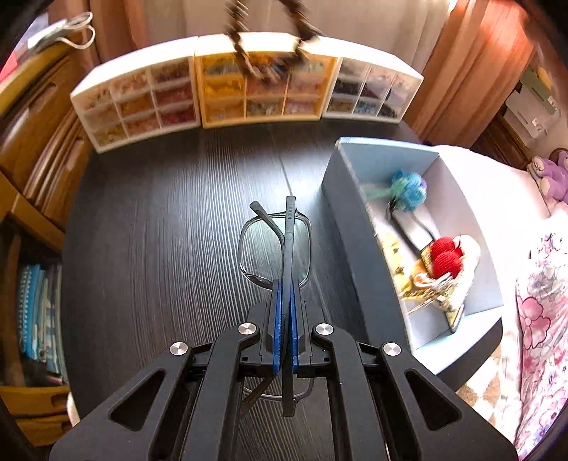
Prompt: The spot at (376, 180) or the spot at (124, 288): which one is nearer the camera?
Response: spot at (124, 288)

Prompt: Distance of the spot at (204, 144) from camera < 7 inches? True or false?
Response: false

Prompt: How far away from the viewer does the spot at (274, 341) sit? Report lengths in inches.
Response: 2.9

Prompt: What's the depth to the spot at (142, 188)? Report lengths in inches.
Response: 8.6

Prompt: what is distance of the spot at (269, 253) to the camera
Report lengths in inches.
Response: 8.2

